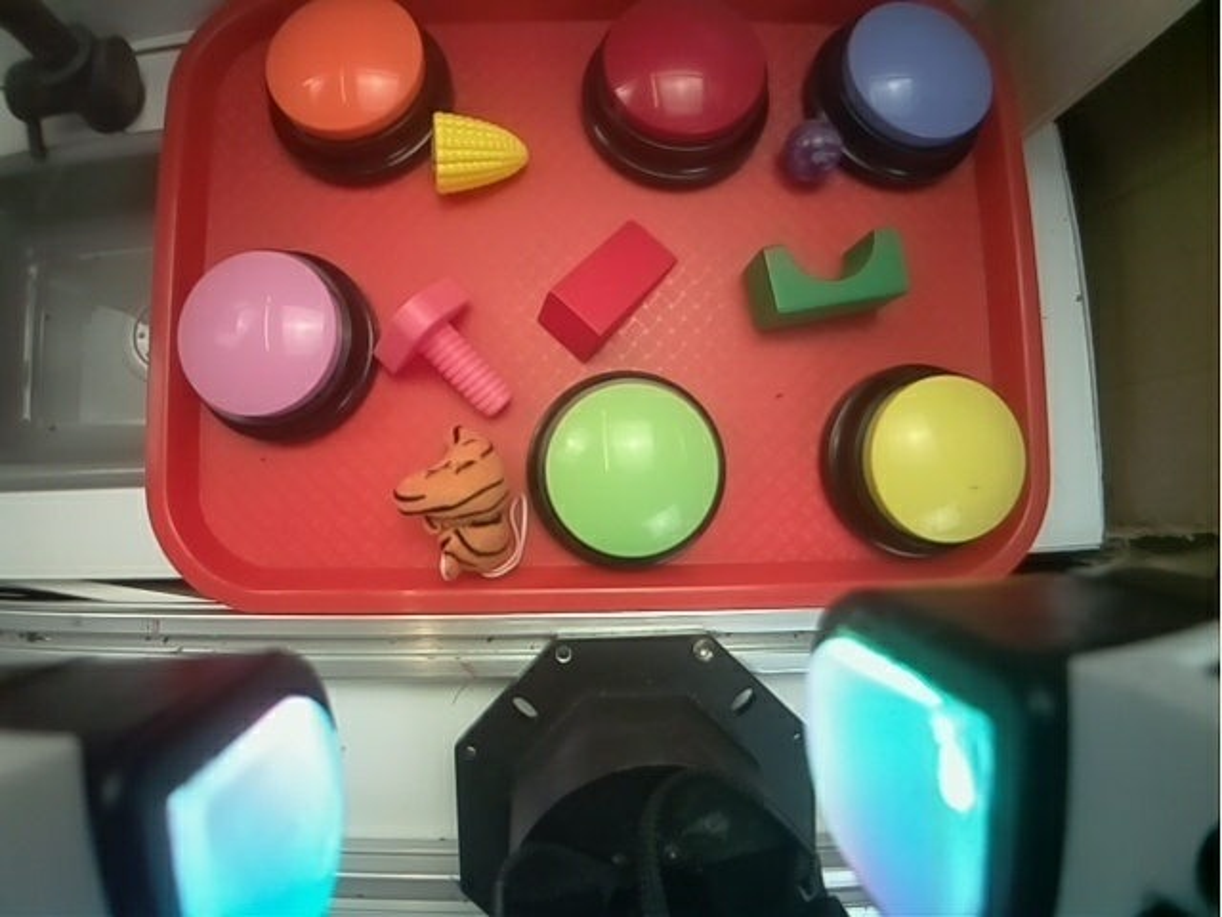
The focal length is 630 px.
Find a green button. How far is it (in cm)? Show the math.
Location: (627, 469)
Endpoints: (527, 469), (724, 469)
Size in the image = 724 - 527 = 197 px
Actual size ~ 8.3 cm
Depth = focal length * actual size / size in the image = 630 * 8.3 / 197 = 26.5 cm
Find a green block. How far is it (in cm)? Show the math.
Location: (825, 285)
Endpoints: (749, 292), (905, 267)
Size in the image = sqrt((905 - 749)**2 + (292 - 267)**2) = 158 px
Actual size ~ 6.7 cm
Depth = focal length * actual size / size in the image = 630 * 6.7 / 158 = 26.7 cm
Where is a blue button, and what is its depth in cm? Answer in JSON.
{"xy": [917, 73], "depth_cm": 26.2}
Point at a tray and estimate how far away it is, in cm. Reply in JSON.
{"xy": [611, 572], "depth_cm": 28.2}
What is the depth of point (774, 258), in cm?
26.2
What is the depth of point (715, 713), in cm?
26.5
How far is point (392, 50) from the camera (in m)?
0.262
